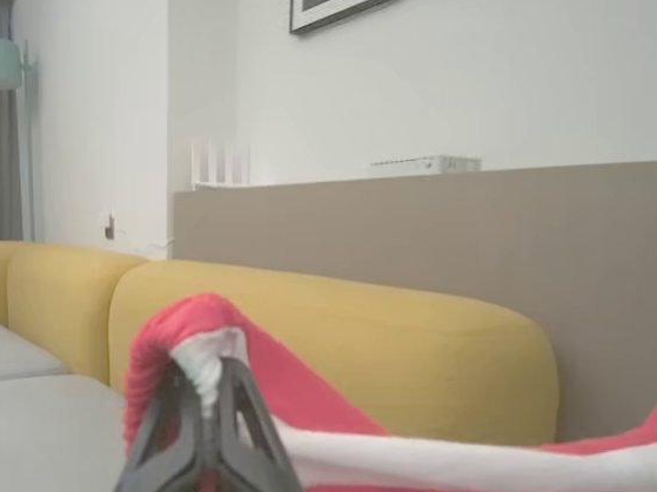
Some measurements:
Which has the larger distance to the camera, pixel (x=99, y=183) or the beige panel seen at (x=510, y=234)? Pixel (x=99, y=183)
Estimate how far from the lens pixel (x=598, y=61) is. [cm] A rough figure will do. 127 cm
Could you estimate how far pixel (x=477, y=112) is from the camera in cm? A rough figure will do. 144 cm
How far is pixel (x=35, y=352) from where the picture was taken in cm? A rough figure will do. 171 cm
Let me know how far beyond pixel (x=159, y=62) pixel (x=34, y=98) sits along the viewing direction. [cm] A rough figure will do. 112 cm
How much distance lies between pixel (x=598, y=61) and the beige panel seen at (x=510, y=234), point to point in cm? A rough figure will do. 44 cm
